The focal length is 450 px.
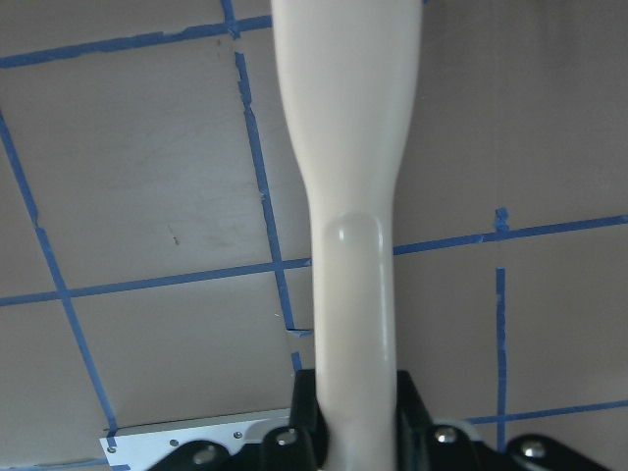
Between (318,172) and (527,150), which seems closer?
(318,172)

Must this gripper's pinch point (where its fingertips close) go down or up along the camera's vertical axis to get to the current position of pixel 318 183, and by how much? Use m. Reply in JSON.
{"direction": "up", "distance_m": 0.073}

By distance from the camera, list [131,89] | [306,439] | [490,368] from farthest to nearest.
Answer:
[490,368] → [131,89] → [306,439]

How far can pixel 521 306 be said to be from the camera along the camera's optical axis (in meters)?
0.51

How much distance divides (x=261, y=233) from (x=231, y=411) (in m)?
0.24

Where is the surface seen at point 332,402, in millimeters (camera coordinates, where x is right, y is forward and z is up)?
(4, 130, -47)

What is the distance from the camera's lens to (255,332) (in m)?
0.52

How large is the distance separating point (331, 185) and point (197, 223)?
37.3 cm

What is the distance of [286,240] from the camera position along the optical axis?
0.48 meters

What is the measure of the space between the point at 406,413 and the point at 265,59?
0.37 m

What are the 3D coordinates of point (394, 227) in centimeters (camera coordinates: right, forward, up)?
(8.2, 48.0, 1.1)

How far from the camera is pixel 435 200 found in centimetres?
47.0

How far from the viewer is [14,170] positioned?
454mm

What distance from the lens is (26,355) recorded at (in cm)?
52.9

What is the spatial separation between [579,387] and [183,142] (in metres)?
0.54

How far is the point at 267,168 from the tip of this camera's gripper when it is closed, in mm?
328

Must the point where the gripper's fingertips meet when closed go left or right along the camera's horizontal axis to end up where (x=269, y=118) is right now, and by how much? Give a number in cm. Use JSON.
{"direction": "left", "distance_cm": 5.8}

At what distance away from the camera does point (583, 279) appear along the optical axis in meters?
0.50

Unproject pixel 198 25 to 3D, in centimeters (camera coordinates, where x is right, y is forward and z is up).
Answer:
(-10.6, 41.0, 19.1)

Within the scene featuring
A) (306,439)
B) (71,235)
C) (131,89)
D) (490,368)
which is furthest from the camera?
(490,368)

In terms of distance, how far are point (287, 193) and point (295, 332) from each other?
16.3 cm

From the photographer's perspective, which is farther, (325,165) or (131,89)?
(131,89)

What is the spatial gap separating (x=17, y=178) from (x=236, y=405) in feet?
1.15

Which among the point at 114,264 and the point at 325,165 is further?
the point at 114,264

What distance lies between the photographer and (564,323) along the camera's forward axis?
0.52 m

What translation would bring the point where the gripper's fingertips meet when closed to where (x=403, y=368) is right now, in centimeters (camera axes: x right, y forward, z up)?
(9.1, 38.1, -9.9)

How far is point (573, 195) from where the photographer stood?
1.540 ft
